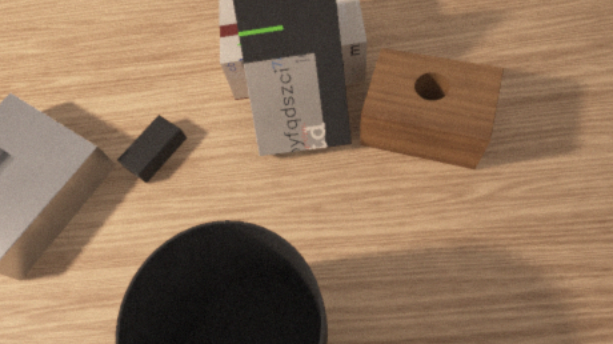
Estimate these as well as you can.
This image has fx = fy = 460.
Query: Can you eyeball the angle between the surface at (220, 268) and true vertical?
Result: 7°
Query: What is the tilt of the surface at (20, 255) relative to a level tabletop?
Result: 90°
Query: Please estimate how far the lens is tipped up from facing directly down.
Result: 26°
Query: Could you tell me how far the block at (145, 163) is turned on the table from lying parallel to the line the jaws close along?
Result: 51°
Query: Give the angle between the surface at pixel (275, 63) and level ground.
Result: 42°
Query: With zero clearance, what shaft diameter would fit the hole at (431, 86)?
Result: 2.1 cm
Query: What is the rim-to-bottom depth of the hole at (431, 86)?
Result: 2.7 cm
